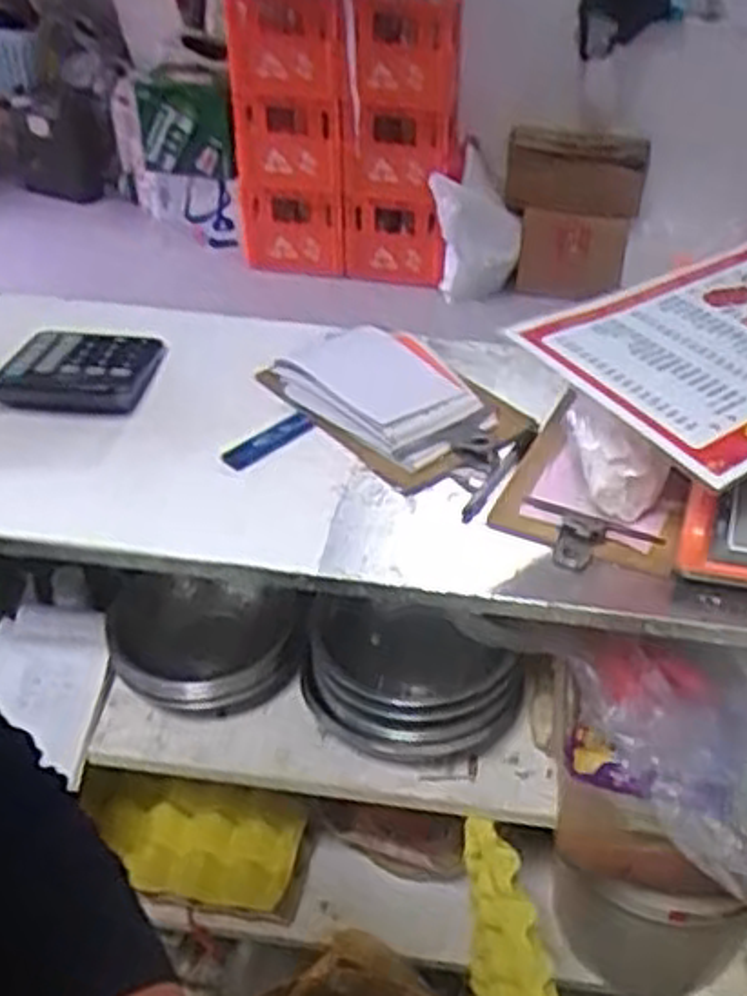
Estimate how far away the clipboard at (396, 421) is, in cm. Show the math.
Edge pixels: (295, 348), (493, 492)
Actual size ≈ 21.3 cm
Apparent size = √((493 - 295)² + (492 - 348)²) = 245 px
Focal length ≈ 1090 px
Depth = focal length × actual size / apparent size = 1090 × 21.3 / 245 = 94.8 cm
